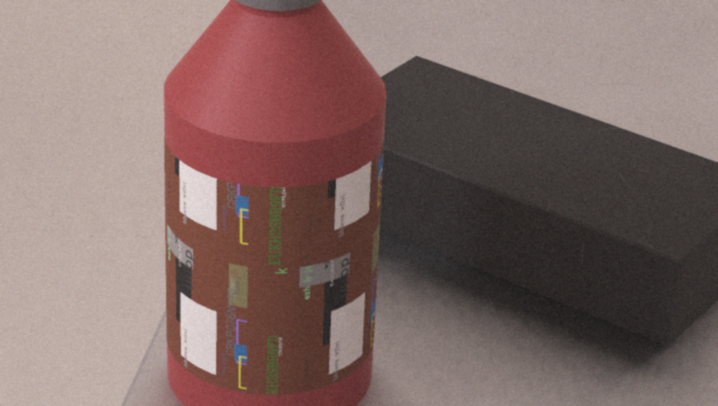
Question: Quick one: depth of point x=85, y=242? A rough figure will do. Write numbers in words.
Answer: Two hundred twelve centimetres

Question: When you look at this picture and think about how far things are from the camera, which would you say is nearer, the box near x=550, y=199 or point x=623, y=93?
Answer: The box near x=550, y=199

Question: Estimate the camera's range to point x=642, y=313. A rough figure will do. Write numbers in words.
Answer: Seventy-one centimetres

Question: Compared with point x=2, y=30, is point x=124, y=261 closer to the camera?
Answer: Yes

